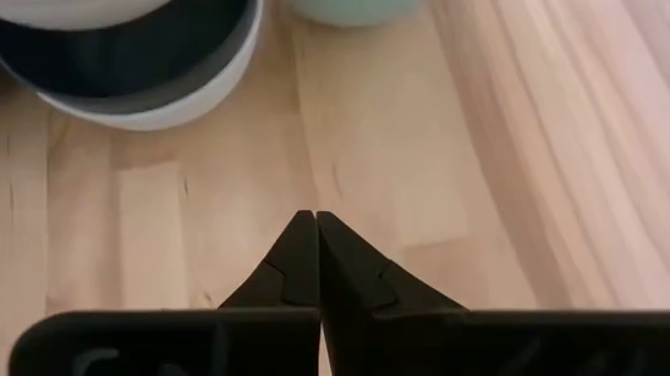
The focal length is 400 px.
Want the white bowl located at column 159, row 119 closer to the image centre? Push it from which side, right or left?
Left
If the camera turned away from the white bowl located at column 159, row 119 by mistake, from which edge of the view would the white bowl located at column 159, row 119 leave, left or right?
Left
